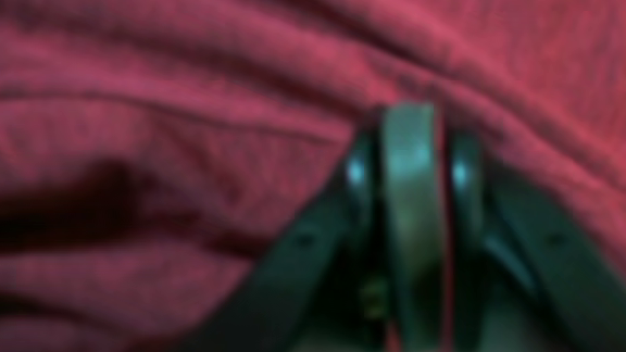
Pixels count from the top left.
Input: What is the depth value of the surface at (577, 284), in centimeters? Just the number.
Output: 6.9
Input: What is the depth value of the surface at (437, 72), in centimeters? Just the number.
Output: 15.2
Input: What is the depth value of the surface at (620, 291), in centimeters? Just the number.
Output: 6.7
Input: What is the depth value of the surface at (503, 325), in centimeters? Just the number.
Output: 8.5
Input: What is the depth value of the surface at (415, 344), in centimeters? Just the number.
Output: 10.0
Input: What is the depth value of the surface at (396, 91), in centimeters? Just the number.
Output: 15.3
